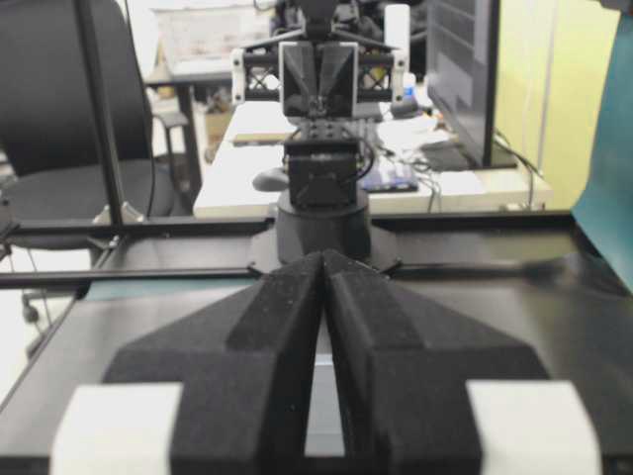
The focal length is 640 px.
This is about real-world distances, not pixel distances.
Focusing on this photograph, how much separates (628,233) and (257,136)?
842 mm

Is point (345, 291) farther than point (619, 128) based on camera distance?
No

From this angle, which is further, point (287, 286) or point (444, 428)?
point (287, 286)

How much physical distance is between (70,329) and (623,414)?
1.784 feet

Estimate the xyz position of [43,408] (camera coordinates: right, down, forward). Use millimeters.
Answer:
(-241, 144, 574)

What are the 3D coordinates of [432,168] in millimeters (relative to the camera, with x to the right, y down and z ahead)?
(220, -143, 1180)

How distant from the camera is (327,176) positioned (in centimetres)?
70.0

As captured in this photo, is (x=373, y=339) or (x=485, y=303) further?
(x=485, y=303)

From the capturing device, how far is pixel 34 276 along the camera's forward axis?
78.9cm

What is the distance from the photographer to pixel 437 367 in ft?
0.268

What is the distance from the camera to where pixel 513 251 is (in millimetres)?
807

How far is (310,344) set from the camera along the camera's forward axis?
0.425ft

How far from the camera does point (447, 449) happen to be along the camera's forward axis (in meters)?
0.077

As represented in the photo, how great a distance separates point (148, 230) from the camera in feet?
2.959

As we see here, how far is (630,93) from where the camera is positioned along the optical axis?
71.0cm

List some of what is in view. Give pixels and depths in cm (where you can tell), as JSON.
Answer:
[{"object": "office chair", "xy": [59, 109]}, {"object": "dark monitor", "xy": [464, 74]}, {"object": "cluttered white table", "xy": [435, 177], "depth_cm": 114.4}]

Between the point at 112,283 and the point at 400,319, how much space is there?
2.348 feet

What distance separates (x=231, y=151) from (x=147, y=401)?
1.276m
